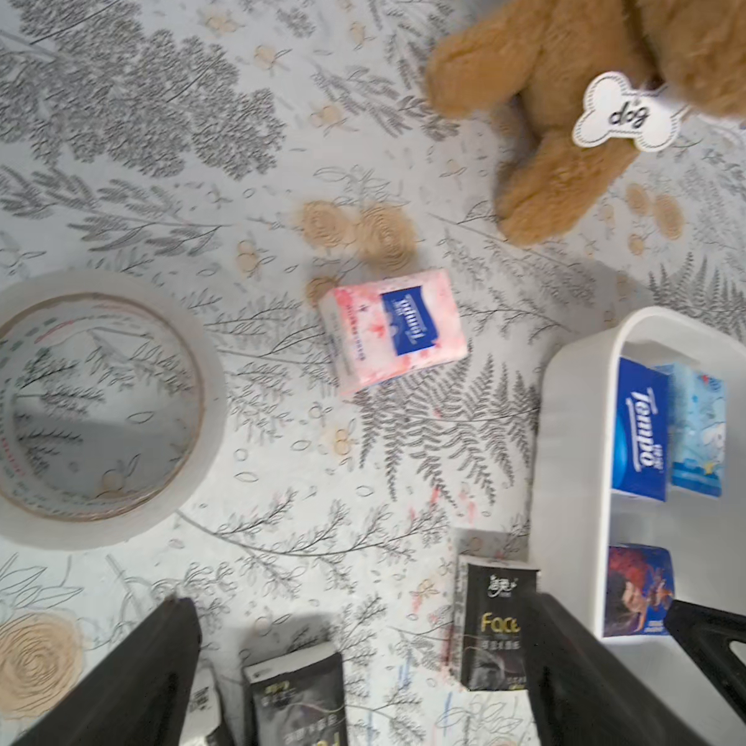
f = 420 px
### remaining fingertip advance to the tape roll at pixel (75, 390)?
108 mm

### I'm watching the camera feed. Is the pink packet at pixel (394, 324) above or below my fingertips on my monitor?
above

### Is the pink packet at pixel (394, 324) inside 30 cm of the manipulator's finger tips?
yes

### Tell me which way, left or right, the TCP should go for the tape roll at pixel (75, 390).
left

